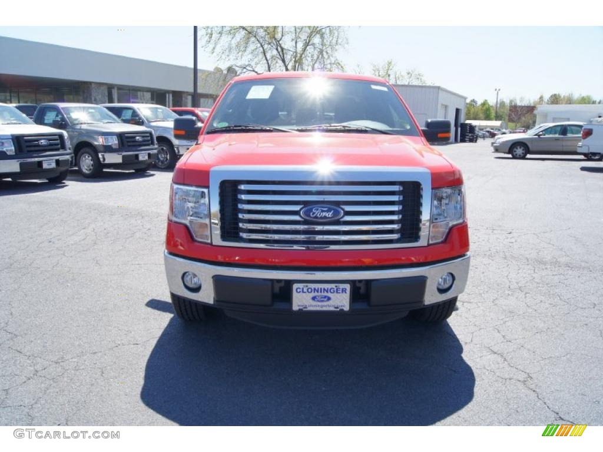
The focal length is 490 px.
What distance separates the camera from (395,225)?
297cm

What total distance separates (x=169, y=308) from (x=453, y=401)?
7.88ft

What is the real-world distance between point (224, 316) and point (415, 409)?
1.80 meters

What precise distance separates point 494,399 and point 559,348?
979 mm

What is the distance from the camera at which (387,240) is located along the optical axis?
2984mm

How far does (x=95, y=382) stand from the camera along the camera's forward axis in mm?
2957

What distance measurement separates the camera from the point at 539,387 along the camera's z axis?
9.75ft

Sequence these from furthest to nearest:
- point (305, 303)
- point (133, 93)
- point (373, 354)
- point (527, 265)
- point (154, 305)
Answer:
point (133, 93)
point (527, 265)
point (154, 305)
point (373, 354)
point (305, 303)

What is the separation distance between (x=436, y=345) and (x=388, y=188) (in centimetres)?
133

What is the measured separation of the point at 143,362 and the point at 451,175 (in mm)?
2316

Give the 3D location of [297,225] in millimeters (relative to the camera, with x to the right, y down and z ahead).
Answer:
(-26, -5, 2904)

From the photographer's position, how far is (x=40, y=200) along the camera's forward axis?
8828mm

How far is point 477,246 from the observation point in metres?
6.16

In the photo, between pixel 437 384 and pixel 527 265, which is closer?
pixel 437 384

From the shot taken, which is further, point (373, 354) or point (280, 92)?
point (280, 92)

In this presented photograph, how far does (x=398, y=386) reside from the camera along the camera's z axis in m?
2.99

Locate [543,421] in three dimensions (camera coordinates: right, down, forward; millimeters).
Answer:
(1298, 1048, 2648)

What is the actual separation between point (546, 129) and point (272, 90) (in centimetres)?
2084

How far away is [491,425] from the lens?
2605mm

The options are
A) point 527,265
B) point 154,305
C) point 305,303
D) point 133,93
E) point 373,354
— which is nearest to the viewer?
point 305,303

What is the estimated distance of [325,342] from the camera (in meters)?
3.58

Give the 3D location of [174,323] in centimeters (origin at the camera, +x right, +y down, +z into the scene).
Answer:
(-99, 76, 385)

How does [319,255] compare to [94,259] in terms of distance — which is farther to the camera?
[94,259]
